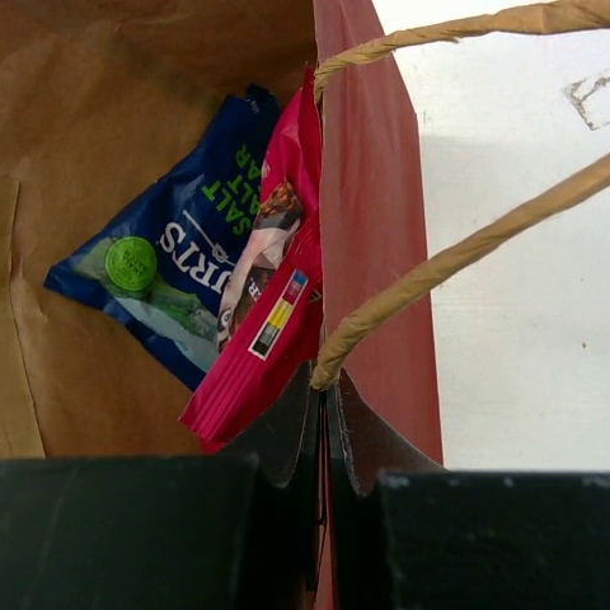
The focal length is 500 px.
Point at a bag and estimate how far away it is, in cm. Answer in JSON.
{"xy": [155, 270], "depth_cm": 28.4}
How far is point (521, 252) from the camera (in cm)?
40.7
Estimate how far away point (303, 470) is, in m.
0.075
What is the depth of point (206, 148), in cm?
29.8
